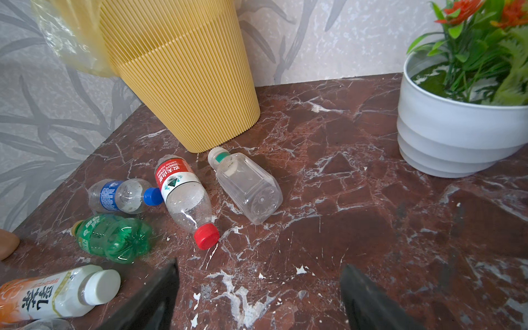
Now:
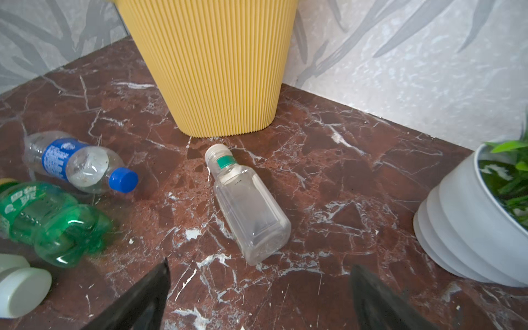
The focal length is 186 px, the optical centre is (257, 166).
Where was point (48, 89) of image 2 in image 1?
[97, 160]
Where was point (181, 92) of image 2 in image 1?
[178, 119]
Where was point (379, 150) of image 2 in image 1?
[357, 103]
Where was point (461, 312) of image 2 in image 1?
[462, 207]
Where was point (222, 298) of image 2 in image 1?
[240, 257]
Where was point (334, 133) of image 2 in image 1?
[313, 105]
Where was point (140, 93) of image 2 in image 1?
[157, 138]
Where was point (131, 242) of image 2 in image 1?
[168, 239]
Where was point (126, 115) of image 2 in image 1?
[150, 156]
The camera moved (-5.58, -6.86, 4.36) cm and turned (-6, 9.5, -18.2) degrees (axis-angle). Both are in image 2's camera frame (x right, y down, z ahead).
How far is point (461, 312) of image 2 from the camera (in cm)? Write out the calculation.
In image 1: (462, 207)
Lens distortion: small, but non-square pixels can throw off triangulation
Depth by eye ≈ 20.9 cm
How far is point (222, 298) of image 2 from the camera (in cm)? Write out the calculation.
In image 1: (240, 257)
Lens distortion: small, but non-square pixels can throw off triangulation
Depth by eye ≈ 21.1 cm
